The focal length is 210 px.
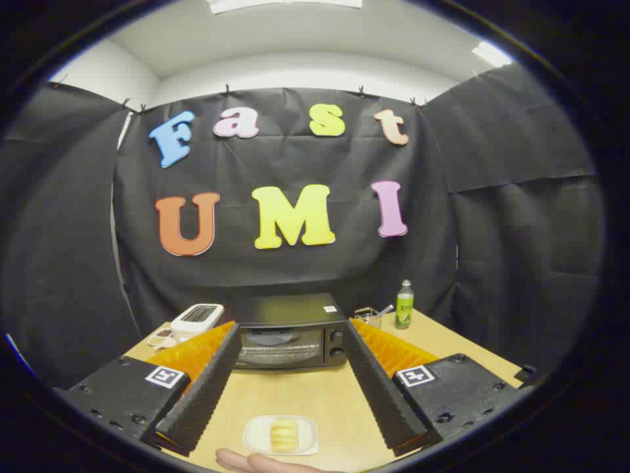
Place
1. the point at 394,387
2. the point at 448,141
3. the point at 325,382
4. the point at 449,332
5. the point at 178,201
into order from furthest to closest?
the point at 448,141, the point at 178,201, the point at 449,332, the point at 325,382, the point at 394,387

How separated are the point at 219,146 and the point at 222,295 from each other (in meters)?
0.812

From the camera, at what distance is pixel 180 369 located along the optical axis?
6.6cm

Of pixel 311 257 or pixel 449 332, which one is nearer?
pixel 449 332

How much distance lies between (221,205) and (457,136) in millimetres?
1363

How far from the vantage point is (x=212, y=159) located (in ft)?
2.930

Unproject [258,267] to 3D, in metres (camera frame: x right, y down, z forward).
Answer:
(-0.234, 0.145, 0.861)

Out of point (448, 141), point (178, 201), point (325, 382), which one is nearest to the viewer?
point (325, 382)

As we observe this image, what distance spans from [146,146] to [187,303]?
0.999 m

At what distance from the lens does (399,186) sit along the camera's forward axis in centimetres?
100.5

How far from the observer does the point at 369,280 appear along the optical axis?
3.087 ft

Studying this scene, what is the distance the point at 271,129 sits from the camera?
0.971 metres

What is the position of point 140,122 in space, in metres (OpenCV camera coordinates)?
(-1.035, -0.838, 0.793)

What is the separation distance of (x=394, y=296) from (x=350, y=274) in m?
0.287

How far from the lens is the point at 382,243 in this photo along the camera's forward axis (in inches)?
37.53

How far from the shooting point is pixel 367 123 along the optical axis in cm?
106.6

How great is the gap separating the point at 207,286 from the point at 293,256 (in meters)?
0.395

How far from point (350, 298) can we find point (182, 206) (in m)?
0.902

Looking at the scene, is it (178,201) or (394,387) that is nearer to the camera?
(394,387)

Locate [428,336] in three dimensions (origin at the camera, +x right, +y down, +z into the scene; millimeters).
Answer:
(401, 381, 589)

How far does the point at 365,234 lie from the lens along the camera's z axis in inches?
37.55

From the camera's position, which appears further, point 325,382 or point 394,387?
point 325,382

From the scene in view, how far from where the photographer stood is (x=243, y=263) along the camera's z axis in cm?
85.2
